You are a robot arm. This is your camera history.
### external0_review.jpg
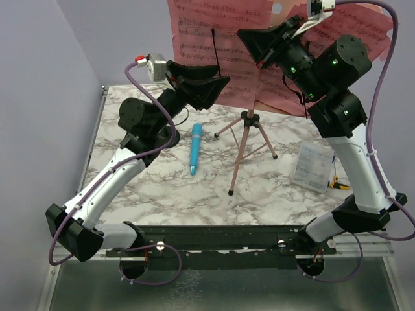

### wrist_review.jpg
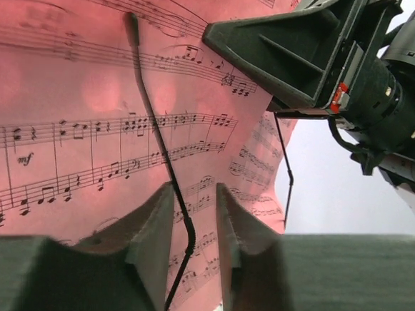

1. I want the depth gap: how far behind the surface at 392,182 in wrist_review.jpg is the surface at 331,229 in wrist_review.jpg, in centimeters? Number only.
38.5
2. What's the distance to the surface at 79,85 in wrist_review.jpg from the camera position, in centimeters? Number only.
11.7
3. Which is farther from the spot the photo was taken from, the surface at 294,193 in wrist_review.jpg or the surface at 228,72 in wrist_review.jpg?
surface at 294,193 in wrist_review.jpg
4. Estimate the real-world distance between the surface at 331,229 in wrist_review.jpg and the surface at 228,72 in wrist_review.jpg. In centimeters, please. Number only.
63.4
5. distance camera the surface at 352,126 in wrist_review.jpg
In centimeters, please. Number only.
22.8
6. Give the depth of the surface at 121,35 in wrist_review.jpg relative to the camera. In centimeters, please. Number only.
12.4
